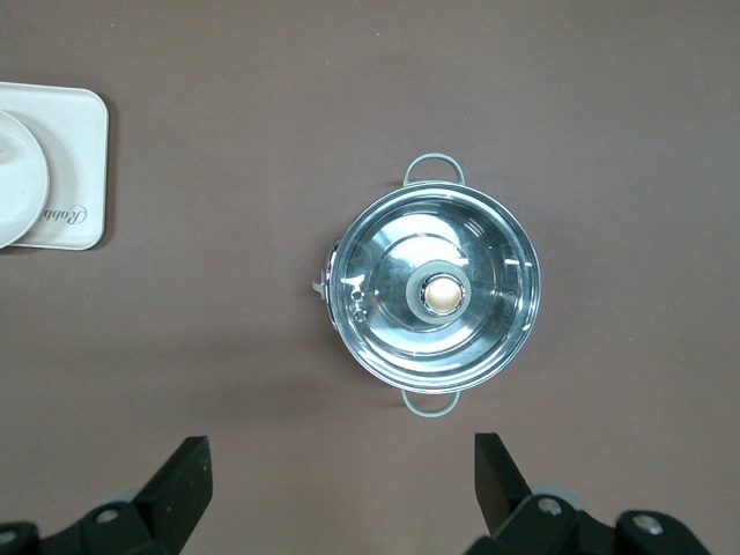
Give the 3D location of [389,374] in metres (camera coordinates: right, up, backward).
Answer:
(0.019, -0.110, -0.522)

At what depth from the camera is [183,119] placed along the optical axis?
0.623 meters

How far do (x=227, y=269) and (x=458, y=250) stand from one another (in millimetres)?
325

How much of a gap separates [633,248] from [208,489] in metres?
0.675

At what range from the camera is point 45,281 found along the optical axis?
63.1 cm

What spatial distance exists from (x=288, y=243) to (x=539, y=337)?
1.277ft

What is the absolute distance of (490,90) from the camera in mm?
633

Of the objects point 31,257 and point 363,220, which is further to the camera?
point 31,257

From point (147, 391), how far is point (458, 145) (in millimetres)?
571

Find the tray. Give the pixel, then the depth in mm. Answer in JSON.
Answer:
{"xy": [76, 162], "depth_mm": 619}

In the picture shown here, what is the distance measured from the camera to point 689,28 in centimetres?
63.4

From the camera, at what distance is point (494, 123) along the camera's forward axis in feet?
2.084

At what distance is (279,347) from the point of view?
64.6 cm

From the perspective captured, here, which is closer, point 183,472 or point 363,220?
point 183,472

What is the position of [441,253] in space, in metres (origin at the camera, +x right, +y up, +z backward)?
(0.090, 0.034, -0.592)

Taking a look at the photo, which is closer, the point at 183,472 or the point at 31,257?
the point at 183,472

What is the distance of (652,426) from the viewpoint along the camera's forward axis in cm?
66.8

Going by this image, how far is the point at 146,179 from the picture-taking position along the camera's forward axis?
0.627 meters
